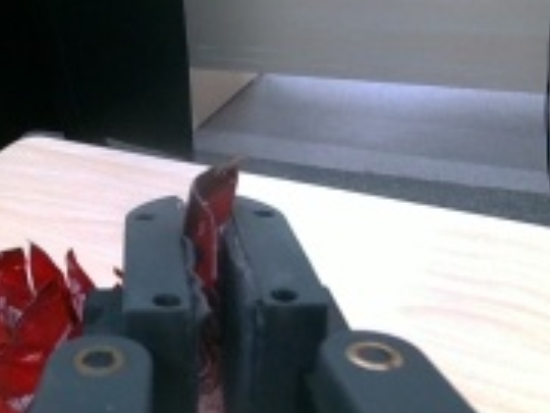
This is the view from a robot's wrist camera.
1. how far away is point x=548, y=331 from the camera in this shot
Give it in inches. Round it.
Estimated at 16 in.
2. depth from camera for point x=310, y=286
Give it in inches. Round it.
3 in or so.
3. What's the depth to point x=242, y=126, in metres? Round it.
Somewhere near 2.16 m.
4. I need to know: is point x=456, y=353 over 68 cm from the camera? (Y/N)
N
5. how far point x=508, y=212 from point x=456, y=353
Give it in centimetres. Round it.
About 134 cm apart.
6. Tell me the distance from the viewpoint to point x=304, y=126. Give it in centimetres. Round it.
Point x=304, y=126 sits about 210 cm away.
